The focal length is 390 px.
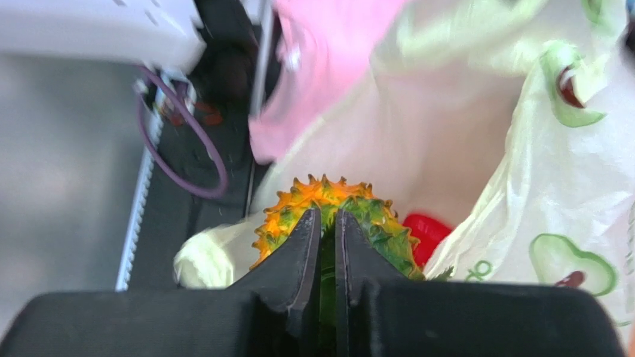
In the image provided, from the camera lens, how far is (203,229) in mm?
446

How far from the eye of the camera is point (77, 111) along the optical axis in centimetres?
48.4

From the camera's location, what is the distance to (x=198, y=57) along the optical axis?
0.351 metres

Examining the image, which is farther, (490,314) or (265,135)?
(265,135)

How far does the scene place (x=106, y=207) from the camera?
453mm

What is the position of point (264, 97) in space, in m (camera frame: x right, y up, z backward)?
(-0.067, 0.104, -0.494)

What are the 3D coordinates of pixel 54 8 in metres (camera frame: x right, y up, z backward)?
(-0.179, 0.116, -0.262)

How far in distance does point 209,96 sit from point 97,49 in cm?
12.4

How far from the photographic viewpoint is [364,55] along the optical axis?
490 millimetres

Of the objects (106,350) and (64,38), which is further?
(64,38)

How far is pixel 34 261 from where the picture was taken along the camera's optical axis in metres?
0.438

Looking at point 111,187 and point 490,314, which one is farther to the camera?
point 111,187

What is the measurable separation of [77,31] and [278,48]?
0.872 ft

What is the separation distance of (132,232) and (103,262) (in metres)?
0.044

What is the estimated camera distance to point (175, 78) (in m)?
0.493

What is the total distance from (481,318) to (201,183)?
448 mm

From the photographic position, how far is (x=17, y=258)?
1.441ft

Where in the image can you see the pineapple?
[330,214]
